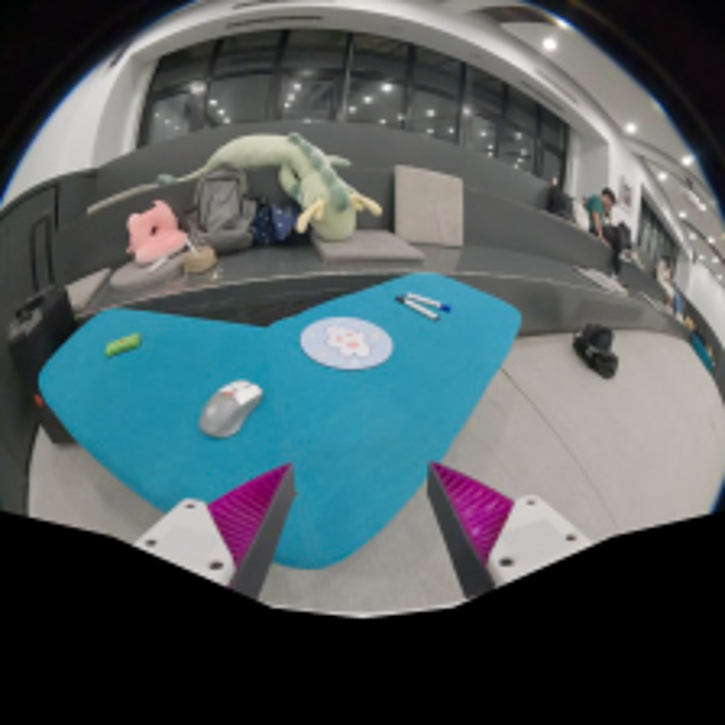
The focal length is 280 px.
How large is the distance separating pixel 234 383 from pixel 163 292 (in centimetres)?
66.1

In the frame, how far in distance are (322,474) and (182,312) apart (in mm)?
815

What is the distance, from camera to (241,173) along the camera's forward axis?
1.00 m

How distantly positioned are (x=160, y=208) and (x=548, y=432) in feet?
6.87

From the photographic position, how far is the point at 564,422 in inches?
41.87

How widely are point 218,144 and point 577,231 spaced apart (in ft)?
10.43

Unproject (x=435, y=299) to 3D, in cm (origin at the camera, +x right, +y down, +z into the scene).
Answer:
(22.9, -19.7, 86.5)

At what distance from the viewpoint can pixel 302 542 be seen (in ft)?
0.93

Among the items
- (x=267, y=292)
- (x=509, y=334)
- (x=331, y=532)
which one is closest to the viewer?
(x=331, y=532)

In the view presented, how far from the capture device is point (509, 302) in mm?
1344

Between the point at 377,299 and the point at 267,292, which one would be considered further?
the point at 267,292

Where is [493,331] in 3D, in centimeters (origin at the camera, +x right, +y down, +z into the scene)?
(37.3, -8.5, 74.7)

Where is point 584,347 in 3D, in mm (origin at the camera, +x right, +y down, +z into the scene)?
(1548, -95, 1526)

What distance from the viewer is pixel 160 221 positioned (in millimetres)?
971

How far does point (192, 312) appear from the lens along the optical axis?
33.68 inches

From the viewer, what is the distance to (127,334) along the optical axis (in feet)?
1.89

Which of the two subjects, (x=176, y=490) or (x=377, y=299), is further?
(x=377, y=299)

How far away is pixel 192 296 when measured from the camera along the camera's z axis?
82.9 cm

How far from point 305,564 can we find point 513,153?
4401 mm

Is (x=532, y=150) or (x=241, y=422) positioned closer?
(x=241, y=422)

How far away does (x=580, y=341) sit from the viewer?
1.55 meters

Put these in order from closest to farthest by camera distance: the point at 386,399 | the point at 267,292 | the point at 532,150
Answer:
the point at 386,399 < the point at 267,292 < the point at 532,150

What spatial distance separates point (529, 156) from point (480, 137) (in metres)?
0.91
